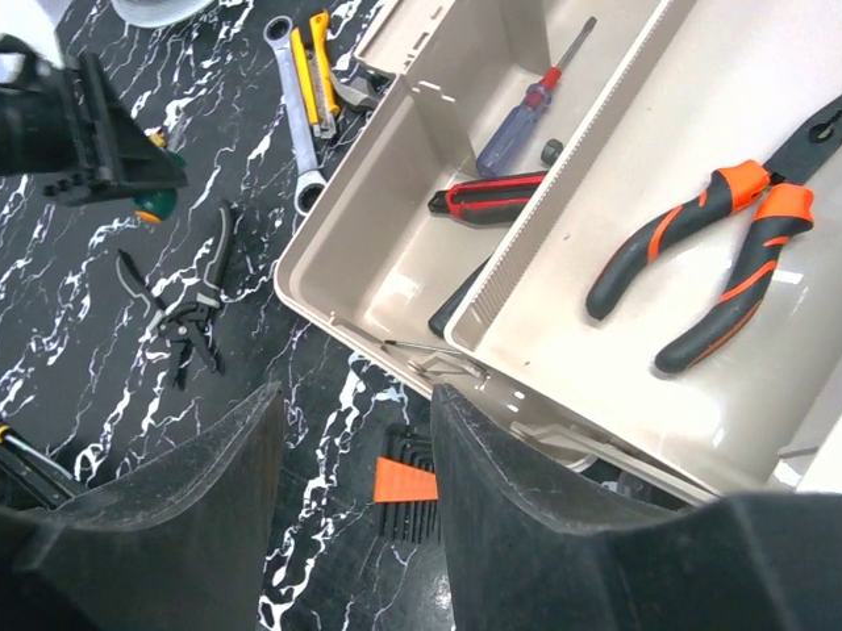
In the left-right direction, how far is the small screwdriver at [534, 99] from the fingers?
Right 14.0 centimetres.
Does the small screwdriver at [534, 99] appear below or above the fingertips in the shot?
Above.
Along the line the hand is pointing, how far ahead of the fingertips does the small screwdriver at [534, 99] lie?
31.4 centimetres.
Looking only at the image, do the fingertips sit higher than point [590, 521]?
Yes.
